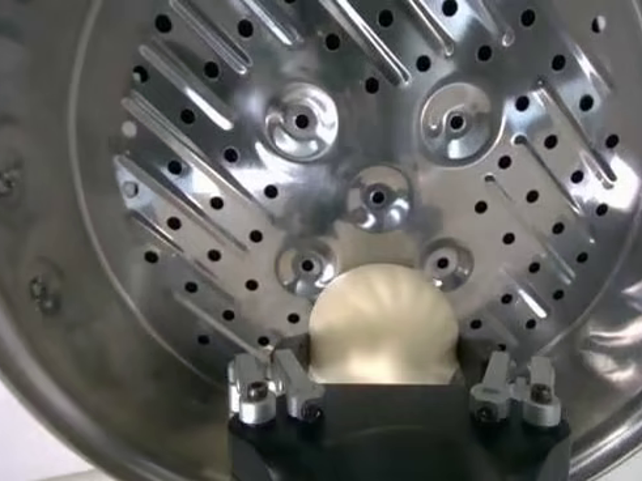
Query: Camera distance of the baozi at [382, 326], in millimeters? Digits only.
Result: 232
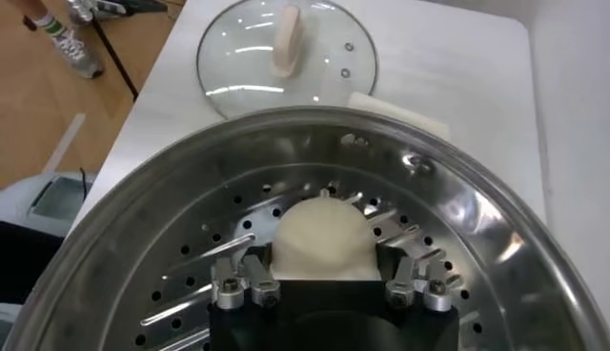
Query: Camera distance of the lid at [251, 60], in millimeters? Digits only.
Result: 497
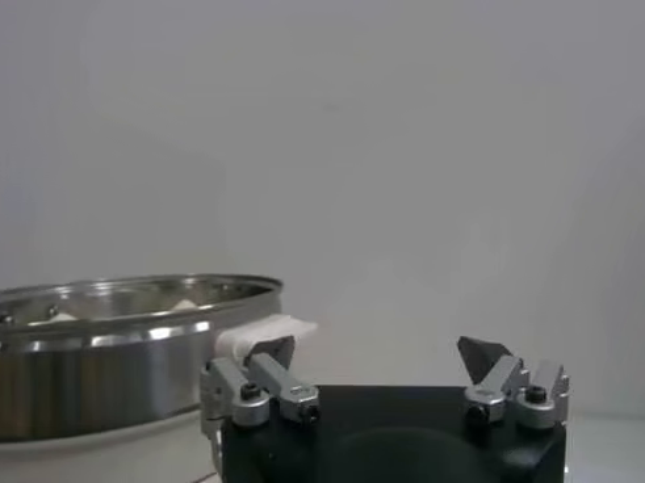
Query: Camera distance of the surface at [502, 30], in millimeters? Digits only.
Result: 531
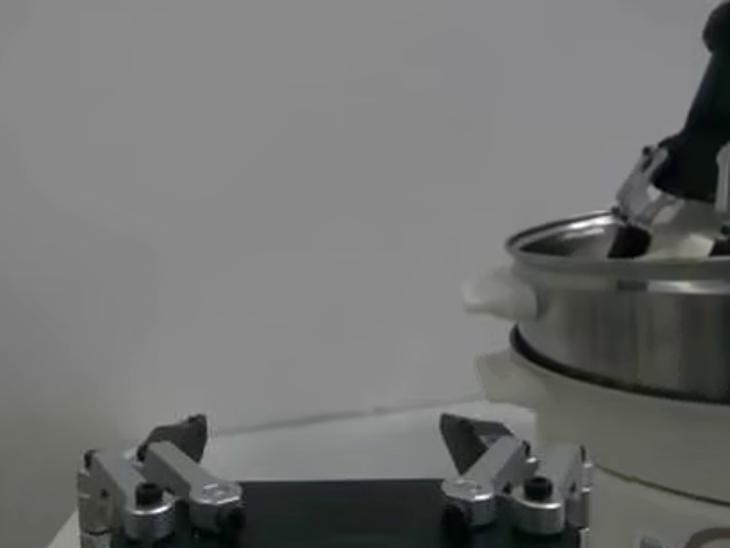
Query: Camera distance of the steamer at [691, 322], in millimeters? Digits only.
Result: 303
